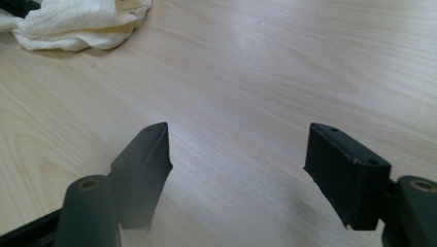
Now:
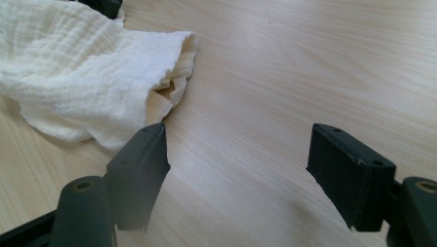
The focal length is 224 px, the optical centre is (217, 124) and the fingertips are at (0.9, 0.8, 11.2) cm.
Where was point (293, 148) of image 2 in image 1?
[281, 155]
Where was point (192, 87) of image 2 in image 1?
[176, 92]
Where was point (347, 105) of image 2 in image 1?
[336, 110]
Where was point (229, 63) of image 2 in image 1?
[216, 65]
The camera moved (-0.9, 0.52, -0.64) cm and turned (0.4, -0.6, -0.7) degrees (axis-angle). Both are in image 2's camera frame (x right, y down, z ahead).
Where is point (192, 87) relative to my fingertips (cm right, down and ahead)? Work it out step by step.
Same point in image 1: (176, 92)
Lens distortion: small
Corrected for the turn = (176, 92) rotated by (-0.4, 0.6, 0.7) degrees = (179, 93)
Parallax in x = 179 − 192 = -13 px
Pixels from centre = 179 − 217 = -38 px
Depth = (focal length × move right − pixels from centre × move ahead) / parallax = (224 × (-0.9) − (-38) × (-0.64)) / (-13) = (-201.6 − 24.32) / (-13) = -225.92 / (-13) = 17.4 cm
Right of the camera = (x − centre x) × depth / focal length = (192 − 217) × 17.4 / 224 = -1.9 cm
Down from the camera = (y − centre y) × depth / focal length = (87 − 124) × 17.4 / 224 = -2.9 cm
Offset = (right, down, depth) − fingertips = (-1.9, -2.9, 17.4) − (0.9, 0.8, 11.2) = (-2.8, -3.7, 6.2) cm
Would closing now pinch that exact spot? no
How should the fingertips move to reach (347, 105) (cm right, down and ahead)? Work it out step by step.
Same point in image 1: (336, 110)
Lens distortion: small
Corrected for the turn = (336, 110) rotated by (-0.4, 0.6, 0.7) degrees = (339, 113)
Parallax in x = 339 − 347 = -8 px, too small to triangulate
Depth by eye ≈ 15.3 cm
Right of the camera = (x − centre x) × depth / focal length = (347 − 217) × 15.3 / 224 = 8.9 cm
Down from the camera = (y − centre y) × depth / focal length = (105 − 124) × 15.3 / 224 = -1.3 cm
Offset = (right, down, depth) − fingertips = (8.9, -1.3, 15.3) − (0.9, 0.8, 11.2) = (8.0, -2.1, 4.1) cm
Would closing now pinch that exact spot? no
